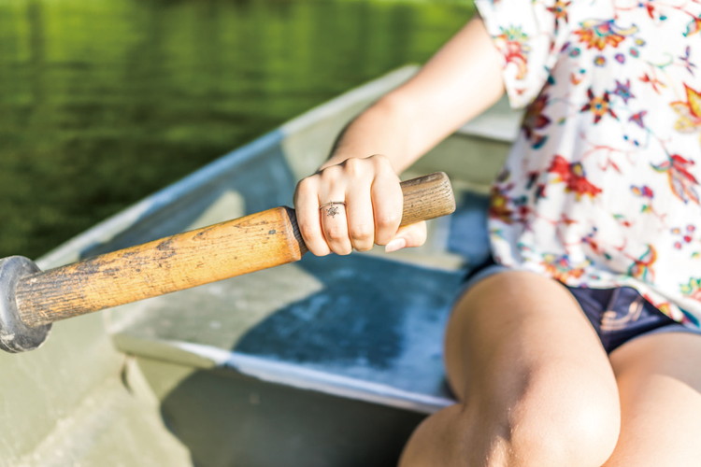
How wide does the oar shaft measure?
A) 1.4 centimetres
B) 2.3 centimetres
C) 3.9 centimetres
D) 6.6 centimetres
C
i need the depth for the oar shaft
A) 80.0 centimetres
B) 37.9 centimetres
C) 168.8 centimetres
A
